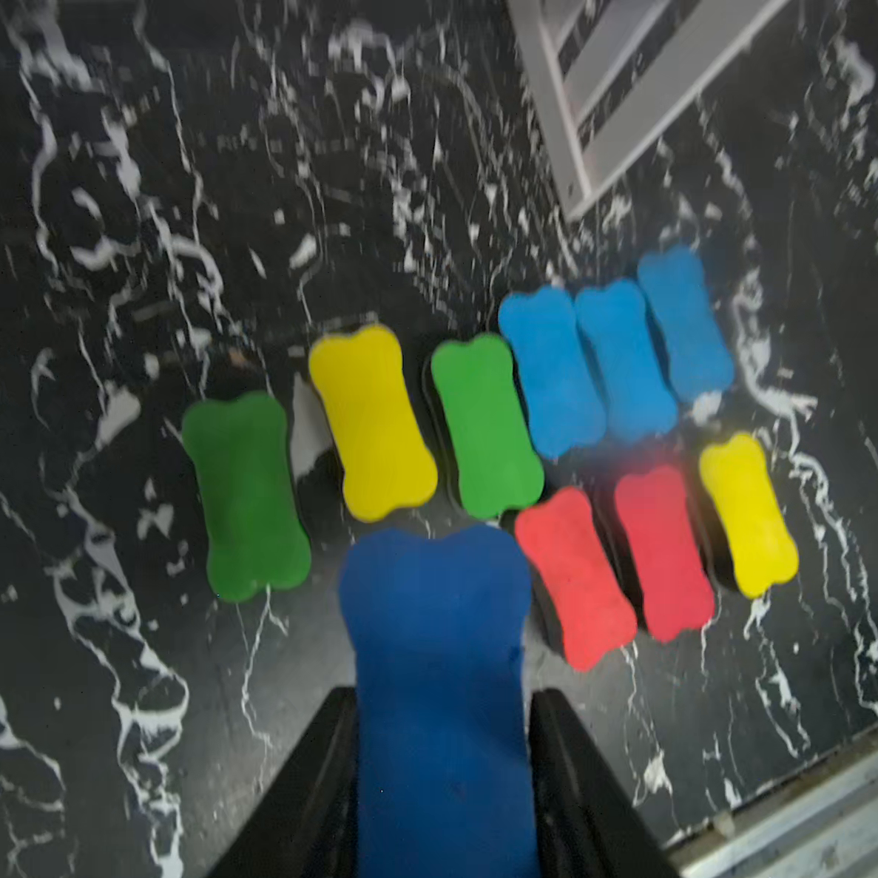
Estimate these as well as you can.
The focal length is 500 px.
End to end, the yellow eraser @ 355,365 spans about 6.9 cm.
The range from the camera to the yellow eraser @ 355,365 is 20.3 cm.
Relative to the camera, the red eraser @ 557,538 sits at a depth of 21.4 cm.
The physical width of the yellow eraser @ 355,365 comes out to 3.3 cm.
